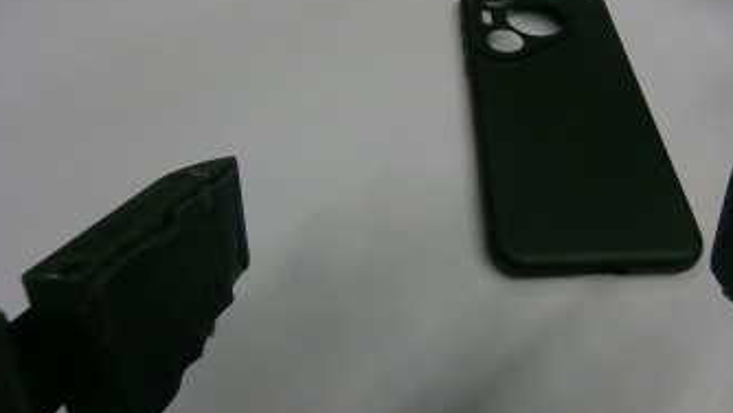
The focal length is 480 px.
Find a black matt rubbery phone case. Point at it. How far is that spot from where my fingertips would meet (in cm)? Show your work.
Where the fingertips would meet: pixel (478, 188), depth ≈ 11.2 cm
Black matt rubbery phone case: pixel (587, 214), depth ≈ 17.1 cm
Forward = object depth - fingertip depth = 17.1 - 11.2 = 5.9 cm
Right of the fingertips ≈ 4.5 cm
Down from the fingertips ≈ 1.3 cm
Straight-line distance = sqrt(forward^2 + right^2 + down^2) = sqrt(5.9^2 + 4.5^2 + 1.3^2) = 7.5 cm
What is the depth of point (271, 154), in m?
0.19
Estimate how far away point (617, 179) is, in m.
0.18
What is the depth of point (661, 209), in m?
0.17
